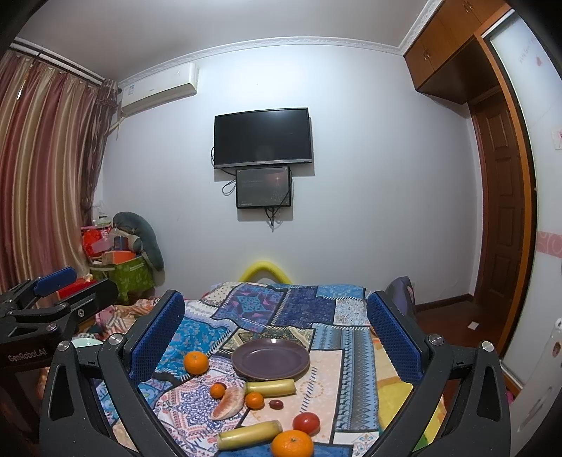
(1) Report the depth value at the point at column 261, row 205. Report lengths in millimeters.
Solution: 1512
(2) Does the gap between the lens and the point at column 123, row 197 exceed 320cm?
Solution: No.
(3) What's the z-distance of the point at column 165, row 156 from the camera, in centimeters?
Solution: 161.1
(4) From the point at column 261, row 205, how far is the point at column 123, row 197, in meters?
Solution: 1.355
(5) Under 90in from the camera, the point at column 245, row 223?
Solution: Yes.
